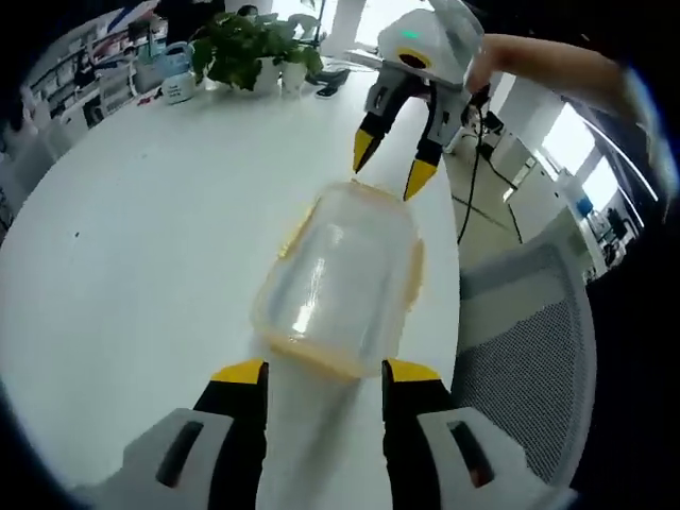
The depth of the spot at pixel <489, 232> minus the depth of the spot at pixel <247, 209> comes out to 59.4 inches.
The depth of the spot at pixel <395, 258> minus the depth of the spot at pixel <423, 142> comes out to 3.8 inches.
The depth of the spot at pixel <502, 182> minus the depth of the spot at pixel <240, 112> comes out to 83.9 inches.
In this image, the depth of the spot at pixel <507, 180> is roughly 100.5 inches.
